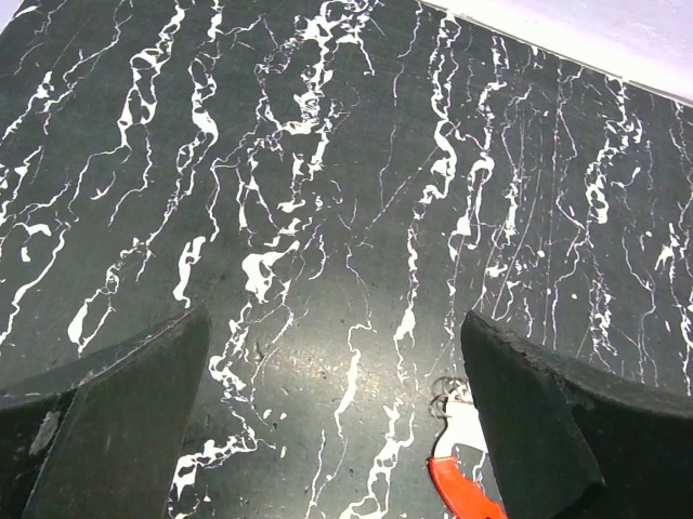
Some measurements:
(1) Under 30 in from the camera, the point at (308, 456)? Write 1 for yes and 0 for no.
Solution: 1
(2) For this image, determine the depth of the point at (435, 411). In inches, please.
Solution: 12.9
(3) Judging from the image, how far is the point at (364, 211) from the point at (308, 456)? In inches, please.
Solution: 7.8
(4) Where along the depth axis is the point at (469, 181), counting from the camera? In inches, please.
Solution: 15.8
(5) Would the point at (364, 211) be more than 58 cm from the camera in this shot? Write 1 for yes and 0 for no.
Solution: 0
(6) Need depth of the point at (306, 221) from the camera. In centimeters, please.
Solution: 35.3
